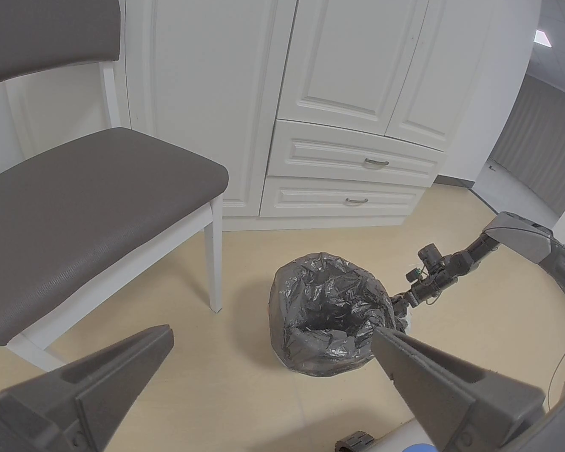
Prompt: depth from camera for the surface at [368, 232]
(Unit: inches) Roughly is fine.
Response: The surface at [368, 232] appears at a camera distance of 40in.

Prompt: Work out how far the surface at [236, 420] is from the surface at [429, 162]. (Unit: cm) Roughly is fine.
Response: The real-world distance between the surface at [236, 420] and the surface at [429, 162] is approximately 112cm.

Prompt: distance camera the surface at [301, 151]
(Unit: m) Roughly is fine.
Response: In this image, the depth of the surface at [301, 151] is roughly 0.67m.

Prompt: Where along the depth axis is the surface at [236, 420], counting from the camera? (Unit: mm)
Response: The surface at [236, 420] sits 392mm from the camera.

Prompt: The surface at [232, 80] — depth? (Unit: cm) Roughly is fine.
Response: From the viewpoint of this photo, the surface at [232, 80] is 49cm away.

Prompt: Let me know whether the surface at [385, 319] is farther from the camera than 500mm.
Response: Nope.

